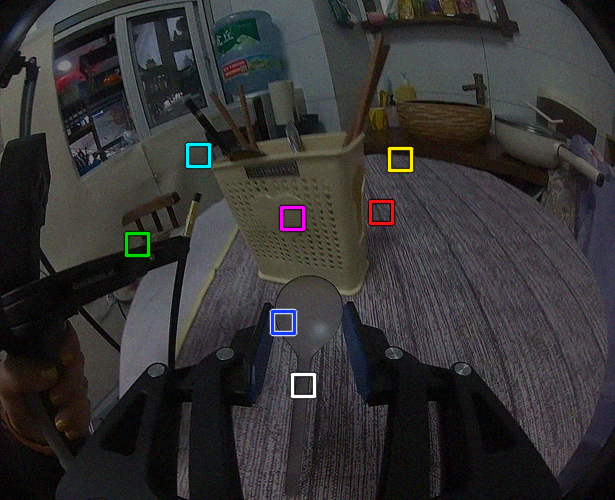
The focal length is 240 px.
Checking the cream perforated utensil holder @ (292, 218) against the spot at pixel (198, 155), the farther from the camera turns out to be the spot at pixel (198, 155).
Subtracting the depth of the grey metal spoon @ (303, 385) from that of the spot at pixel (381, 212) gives 0.26 meters.
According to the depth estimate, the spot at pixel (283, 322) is 0.12 meters from the camera.
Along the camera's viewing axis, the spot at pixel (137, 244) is 0.79 meters out.
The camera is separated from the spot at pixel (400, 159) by 0.56 meters.
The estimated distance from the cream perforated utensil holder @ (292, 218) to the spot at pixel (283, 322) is 0.11 meters.
